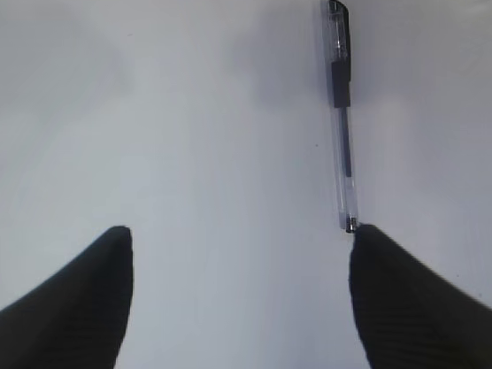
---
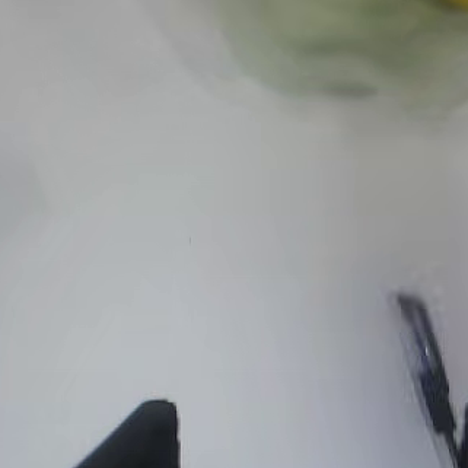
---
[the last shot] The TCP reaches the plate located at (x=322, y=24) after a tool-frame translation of 3 mm right, 55 mm up and 267 mm forward.
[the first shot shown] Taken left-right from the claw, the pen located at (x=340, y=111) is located 67 mm right.
